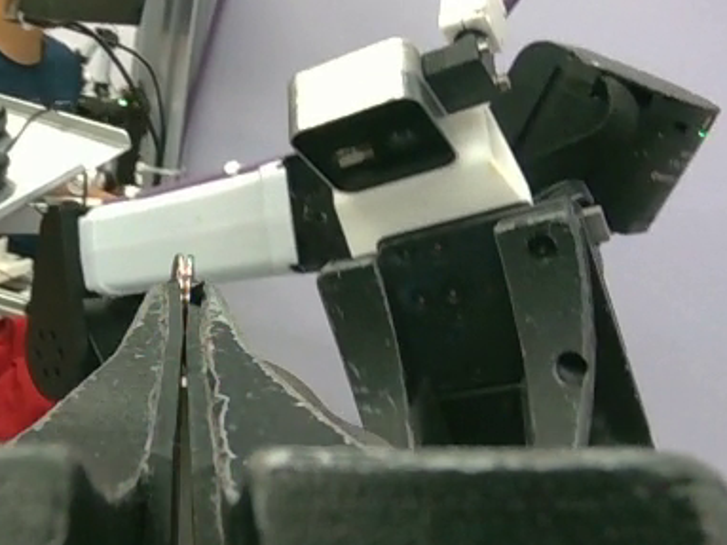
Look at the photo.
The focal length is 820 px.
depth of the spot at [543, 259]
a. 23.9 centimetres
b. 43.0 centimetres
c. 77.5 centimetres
a. 23.9 centimetres
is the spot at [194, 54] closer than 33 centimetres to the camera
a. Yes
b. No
b. No
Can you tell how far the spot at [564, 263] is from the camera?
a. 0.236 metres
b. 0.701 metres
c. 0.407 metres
a. 0.236 metres
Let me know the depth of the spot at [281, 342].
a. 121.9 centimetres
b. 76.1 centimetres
b. 76.1 centimetres
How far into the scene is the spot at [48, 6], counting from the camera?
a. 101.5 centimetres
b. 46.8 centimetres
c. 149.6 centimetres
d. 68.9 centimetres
d. 68.9 centimetres
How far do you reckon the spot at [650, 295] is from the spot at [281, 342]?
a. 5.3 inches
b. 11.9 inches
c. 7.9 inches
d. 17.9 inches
b. 11.9 inches
